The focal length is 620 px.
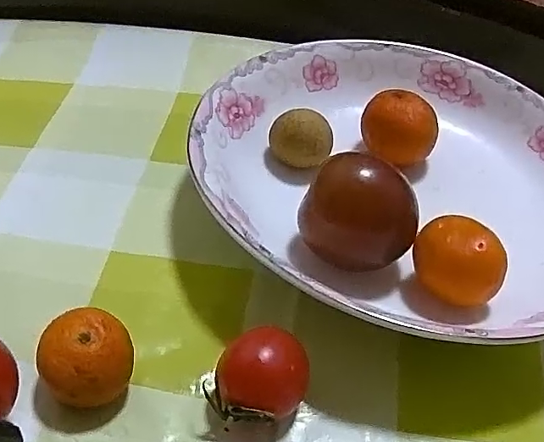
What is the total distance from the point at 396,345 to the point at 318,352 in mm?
29

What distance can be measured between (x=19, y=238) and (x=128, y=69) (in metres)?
0.129

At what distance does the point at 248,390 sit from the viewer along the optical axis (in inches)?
6.96

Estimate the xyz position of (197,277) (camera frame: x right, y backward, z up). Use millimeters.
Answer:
(-27, -229, -21)

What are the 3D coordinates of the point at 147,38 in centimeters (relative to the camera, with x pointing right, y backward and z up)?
(-6.7, -34.4, 10.6)

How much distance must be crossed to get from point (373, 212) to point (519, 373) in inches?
3.10

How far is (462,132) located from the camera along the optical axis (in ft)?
0.975

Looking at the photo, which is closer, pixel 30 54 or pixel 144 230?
pixel 144 230

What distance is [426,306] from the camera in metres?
0.217

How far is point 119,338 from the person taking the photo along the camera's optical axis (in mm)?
180

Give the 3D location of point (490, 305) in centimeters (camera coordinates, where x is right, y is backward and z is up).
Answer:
(8.0, -21.9, -2.8)

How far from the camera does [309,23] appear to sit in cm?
34.2

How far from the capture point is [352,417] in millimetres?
192

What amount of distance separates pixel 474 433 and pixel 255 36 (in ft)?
0.822

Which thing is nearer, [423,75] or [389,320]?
[389,320]

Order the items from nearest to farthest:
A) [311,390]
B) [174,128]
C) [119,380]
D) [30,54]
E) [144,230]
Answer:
[119,380], [311,390], [144,230], [174,128], [30,54]

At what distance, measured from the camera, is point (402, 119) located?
262 millimetres

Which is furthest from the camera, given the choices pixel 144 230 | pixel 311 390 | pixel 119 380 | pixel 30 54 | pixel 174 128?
pixel 30 54

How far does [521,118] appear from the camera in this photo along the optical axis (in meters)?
0.289

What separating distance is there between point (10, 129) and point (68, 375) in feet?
0.532

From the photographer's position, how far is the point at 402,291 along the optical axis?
222 mm

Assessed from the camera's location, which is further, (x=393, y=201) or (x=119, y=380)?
(x=393, y=201)

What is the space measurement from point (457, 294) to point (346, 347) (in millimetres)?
43
